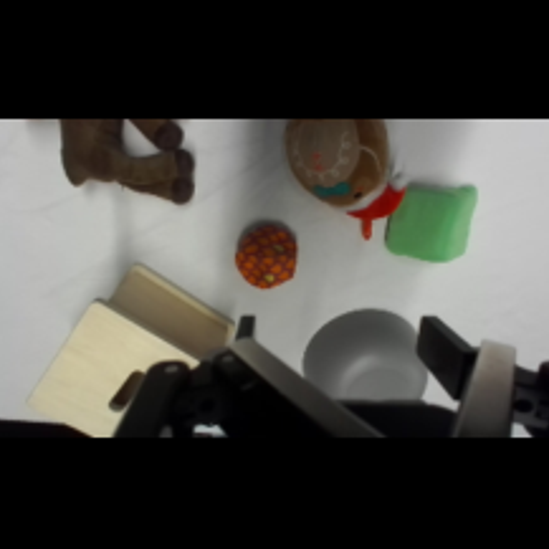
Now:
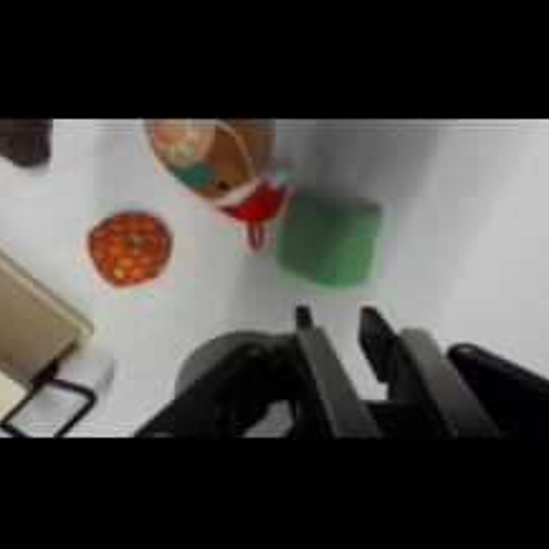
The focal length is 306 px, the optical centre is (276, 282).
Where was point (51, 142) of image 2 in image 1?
[194, 179]
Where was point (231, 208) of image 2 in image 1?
[359, 211]
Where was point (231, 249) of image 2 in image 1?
[345, 242]
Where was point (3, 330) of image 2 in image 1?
[185, 335]
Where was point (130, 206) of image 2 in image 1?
[259, 220]
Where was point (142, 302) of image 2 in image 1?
[273, 298]
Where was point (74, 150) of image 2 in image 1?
[213, 182]
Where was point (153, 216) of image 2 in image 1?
[278, 225]
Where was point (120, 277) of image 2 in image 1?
[271, 280]
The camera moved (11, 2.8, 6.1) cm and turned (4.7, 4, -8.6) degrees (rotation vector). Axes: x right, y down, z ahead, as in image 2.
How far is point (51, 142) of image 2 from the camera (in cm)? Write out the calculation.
Match in image 1: (194, 179)
Lens distortion: small
With the camera's turn undone = (194, 179) rotated by (-4.7, -4, 8.6) degrees = (188, 192)
Disparity in x = 188 − 51 = 137 px
Pixels from centre = 188 − 276 = -88 px
Depth = (focal length × move right − pixels from centre × move ahead) ÷ disparity = (306 × 11 − (-88) × 6.1) ÷ 137 = (3366 − (-536.8)) ÷ 137 = 3902.8 ÷ 137 = 28.5 cm
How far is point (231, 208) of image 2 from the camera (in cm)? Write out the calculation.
Match in image 1: (359, 211)
Lens distortion: small
With the camera's turn undone = (359, 211) rotated by (-4.7, -4, 8.6) degrees = (343, 249)
Disparity in x = 343 − 231 = 112 px
Pixels from centre = 343 − 276 = 67 px
Depth = (focal length × move right − pixels from centre × move ahead) ÷ disparity = (306 × 11 − 67 × 6.1) ÷ 112 = (3366 − 408.7) ÷ 112 = 2957.3 ÷ 112 = 26.4 cm
